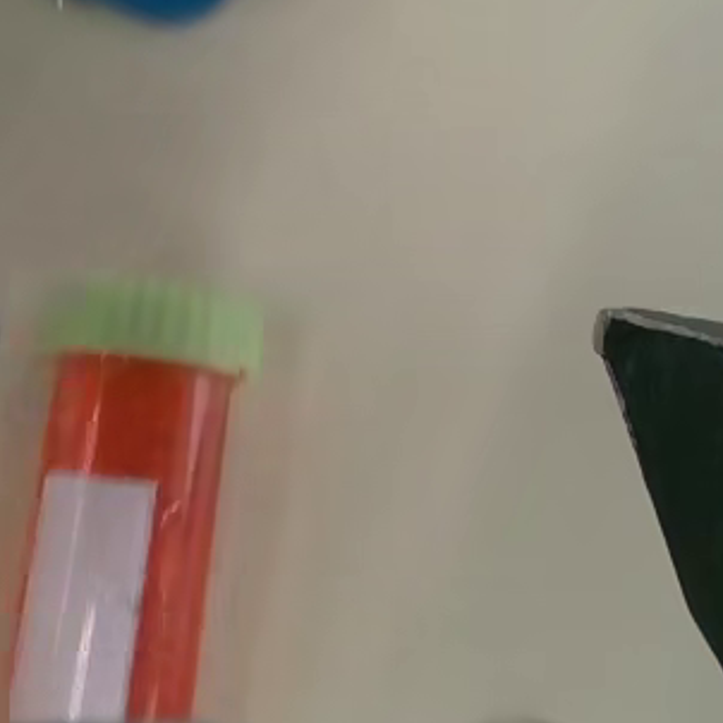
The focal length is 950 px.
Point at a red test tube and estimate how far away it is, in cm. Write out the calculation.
Location: (152, 355)
Endpoints: (38, 498), (214, 517)
Size in the image = √((214 - 38)² + (517 - 498)²) = 177 px
Real size ≈ 2.9 cm
Depth = focal length × real size / size in the image = 950 × 2.9 / 177 = 15.6 cm
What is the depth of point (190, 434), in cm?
15.4
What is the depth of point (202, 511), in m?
0.15
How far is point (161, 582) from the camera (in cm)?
14.8
